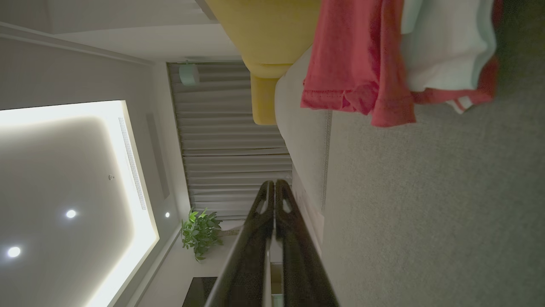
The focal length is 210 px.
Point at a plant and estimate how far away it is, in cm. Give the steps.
Location: (201, 227)
Endpoints: (183, 246), (217, 219)
Span in pixels = sqrt((217 - 183)^2 + (246 - 219)^2) = 43 px
Real span ≈ 73.9 cm
Depth = focal length * real span / span in pixels = 210 * 73.9 / 43 = 360.9 cm
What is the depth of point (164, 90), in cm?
332.9
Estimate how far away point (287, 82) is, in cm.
121.2
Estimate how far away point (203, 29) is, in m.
1.620
